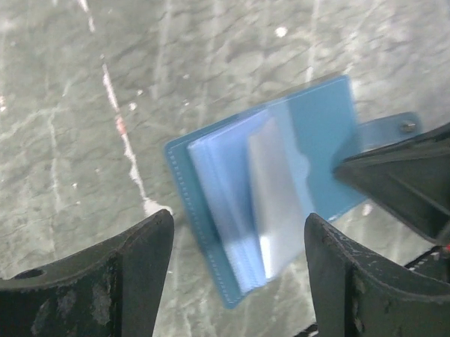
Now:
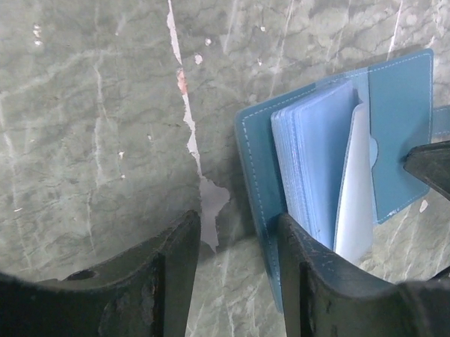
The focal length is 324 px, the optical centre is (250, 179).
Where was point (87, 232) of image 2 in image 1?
[51, 248]
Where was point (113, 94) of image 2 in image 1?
[65, 140]
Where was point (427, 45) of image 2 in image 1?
[345, 71]
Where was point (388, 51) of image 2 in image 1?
[306, 80]
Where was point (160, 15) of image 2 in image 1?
[98, 77]
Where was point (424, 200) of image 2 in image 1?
[367, 205]
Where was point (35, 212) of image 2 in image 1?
[7, 235]
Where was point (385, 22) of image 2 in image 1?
[299, 57]
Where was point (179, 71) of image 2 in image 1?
[117, 117]
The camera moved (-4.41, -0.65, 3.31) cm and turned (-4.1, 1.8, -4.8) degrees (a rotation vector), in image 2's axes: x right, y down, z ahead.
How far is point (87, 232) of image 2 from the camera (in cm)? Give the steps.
Match in image 1: (51, 248)
Lens distortion: small
Without the rotation = (51, 248) rotated by (4.1, -1.8, 4.8) degrees = (35, 208)
Disparity in x = 35 − 87 = -52 px
Pixels from centre = 35 − 250 = -215 px
Depth = (focal length × move right − pixels from centre × move ahead) ÷ disparity = (324 × (-4.41) − (-215) × 3.31) ÷ (-52) = (-1428.84 − (-711.65)) ÷ (-52) = -717.19 ÷ (-52) = 13.8 cm
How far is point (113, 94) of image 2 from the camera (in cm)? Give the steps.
Match in image 1: (65, 140)
Lens distortion: small
Without the rotation = (65, 140) rotated by (4.1, -1.8, 4.8) degrees = (54, 99)
Disparity in x = 54 − 113 = -59 px
Pixels from centre = 54 − 250 = -196 px
Depth = (focal length × move right − pixels from centre × move ahead) ÷ disparity = (324 × (-4.41) − (-196) × 3.31) ÷ (-59) = (-1428.84 − (-648.76)) ÷ (-59) = -780.08 ÷ (-59) = 13.2 cm
